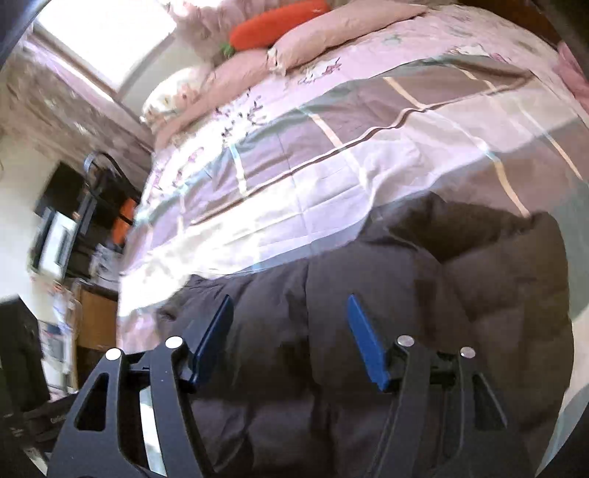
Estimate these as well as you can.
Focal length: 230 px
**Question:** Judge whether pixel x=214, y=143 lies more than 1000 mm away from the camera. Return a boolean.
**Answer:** False

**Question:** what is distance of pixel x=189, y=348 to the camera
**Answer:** About 70 mm.

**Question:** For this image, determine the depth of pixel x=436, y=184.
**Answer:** About 251 mm.

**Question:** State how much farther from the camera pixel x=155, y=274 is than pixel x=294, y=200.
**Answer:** About 133 mm.

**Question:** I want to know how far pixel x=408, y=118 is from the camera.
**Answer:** About 315 mm.

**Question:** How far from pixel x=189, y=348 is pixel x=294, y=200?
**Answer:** About 314 mm.

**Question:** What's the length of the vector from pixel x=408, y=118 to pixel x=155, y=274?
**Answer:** About 650 mm.

